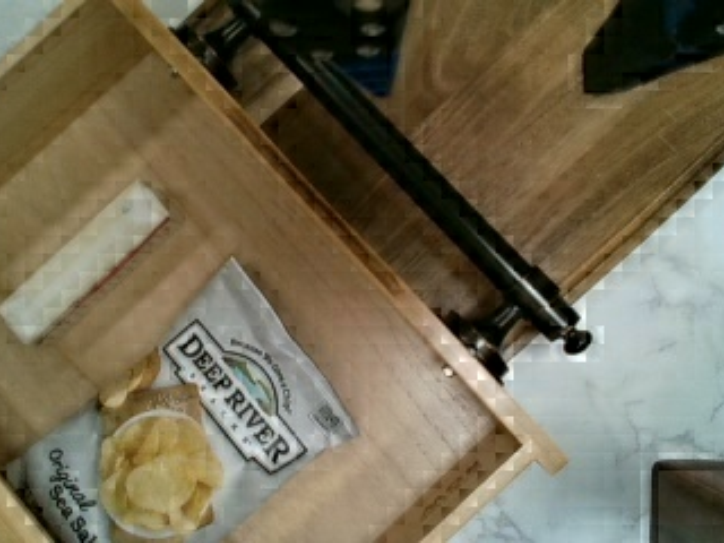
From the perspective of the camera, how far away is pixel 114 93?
455 mm

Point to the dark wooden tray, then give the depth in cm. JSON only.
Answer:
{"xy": [596, 170], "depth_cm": 44.6}

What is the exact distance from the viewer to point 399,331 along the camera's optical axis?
1.419ft

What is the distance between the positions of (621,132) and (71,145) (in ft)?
1.16

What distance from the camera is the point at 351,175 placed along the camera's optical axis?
0.46m

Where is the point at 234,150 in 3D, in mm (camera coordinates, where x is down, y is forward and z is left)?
(-78, 449, 83)

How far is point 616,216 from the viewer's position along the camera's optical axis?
17.43 inches

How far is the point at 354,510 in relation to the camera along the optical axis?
42.5cm

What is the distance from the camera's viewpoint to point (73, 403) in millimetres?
440

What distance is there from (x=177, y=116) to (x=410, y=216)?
0.541 feet

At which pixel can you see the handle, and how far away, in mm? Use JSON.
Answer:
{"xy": [428, 188], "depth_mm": 383}

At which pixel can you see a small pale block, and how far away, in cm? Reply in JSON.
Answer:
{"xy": [82, 265], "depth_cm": 41.4}

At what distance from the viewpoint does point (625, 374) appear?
0.45 meters

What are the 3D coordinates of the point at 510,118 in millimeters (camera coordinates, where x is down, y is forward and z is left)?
(-99, 452, -96)

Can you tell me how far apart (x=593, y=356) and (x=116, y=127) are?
1.119 feet

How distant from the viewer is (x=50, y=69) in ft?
1.32

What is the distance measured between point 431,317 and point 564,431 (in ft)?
0.50

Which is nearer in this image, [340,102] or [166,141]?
[340,102]
